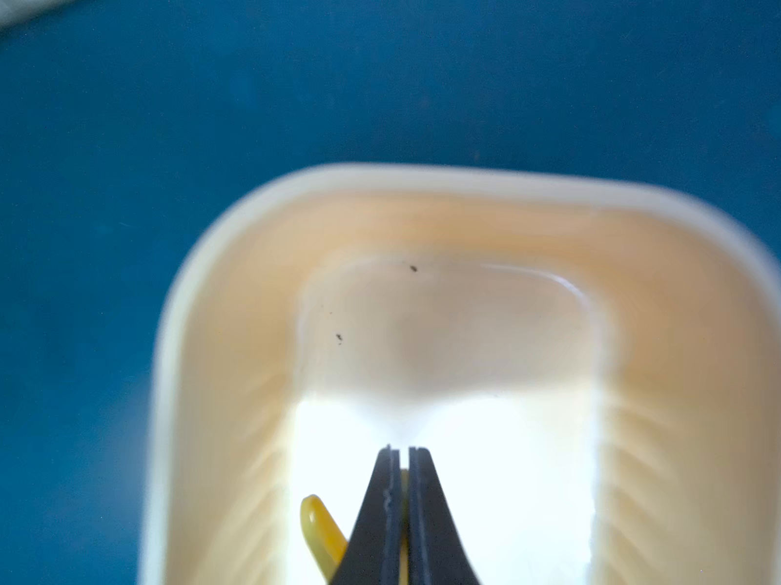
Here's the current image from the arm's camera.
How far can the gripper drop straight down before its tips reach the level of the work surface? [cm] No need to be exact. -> 6 centimeters.
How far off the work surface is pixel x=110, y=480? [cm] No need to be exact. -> 0 centimeters.
